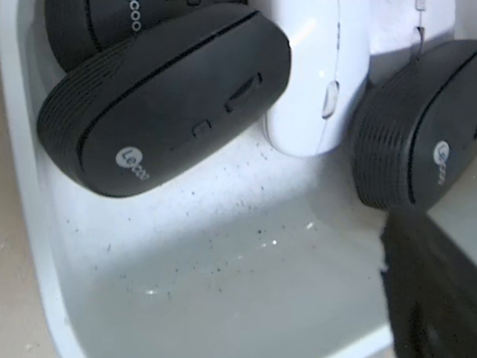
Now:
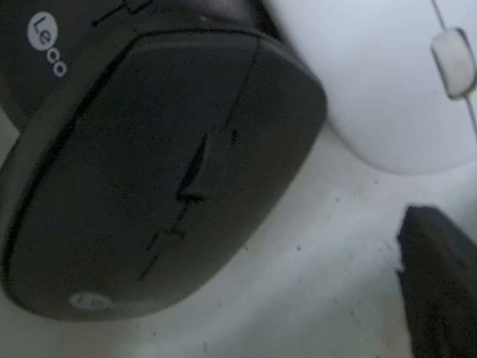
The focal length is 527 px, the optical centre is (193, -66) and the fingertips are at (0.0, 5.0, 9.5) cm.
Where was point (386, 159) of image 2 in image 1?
[284, 136]
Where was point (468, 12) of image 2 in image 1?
[343, 78]
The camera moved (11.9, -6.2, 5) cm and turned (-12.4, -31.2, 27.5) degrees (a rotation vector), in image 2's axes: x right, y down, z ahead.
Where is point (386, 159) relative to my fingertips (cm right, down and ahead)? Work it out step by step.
Same point in image 1: (284, 136)
Lens distortion: small
Corrected for the turn = (284, 136) rotated by (12.4, 31.2, -27.5) degrees = (715, -103)
Parallax in x = 715 - 386 = 329 px
Pixels from centre = 715 - 193 = 522 px
Depth = (focal length * move right - pixels from centre * move ahead) / parallax = (527 * 11.9 - 522 * 5) / 329 = (6271.3 - 2610) / 329 = 3661.3 / 329 = 11.1 cm
Right of the camera: about 4.1 cm
Down from the camera: about 4.5 cm
Offset = (right, down, depth) - fingertips = (4.1, 4.5, 11.1) - (0.0, 5.0, 9.5) = (4.1, -0.5, 1.6) cm
Is that point where the fingertips would close? no
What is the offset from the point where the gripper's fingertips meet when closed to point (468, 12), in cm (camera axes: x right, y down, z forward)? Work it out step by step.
Same point in image 1: (343, 78)
Lens distortion: small
Corrected for the turn = (343, 78) rotated by (12.4, 31.2, -27.5) degrees = (788, -210)
Parallax in x = 788 - 468 = 320 px
Pixels from centre = 788 - 193 = 595 px
Depth = (focal length * move right - pixels from centre * move ahead) / parallax = (527 * 11.9 - 595 * 5) / 320 = (6271.3 - 2975) / 320 = 3296.3 / 320 = 10.3 cm
Right of the camera = (x - centre x) * depth / focal length = (468 - 193) * 10.3 / 527 = 5.4 cm
Down from the camera = (y - centre y) * depth / focal length = (12 - (-66)) * 10.3 / 527 = 1.5 cm
Offset = (right, down, depth) - fingertips = (5.4, 1.5, 10.3) - (0.0, 5.0, 9.5) = (5.4, -3.5, 0.8) cm
Is that point where the fingertips would close? no
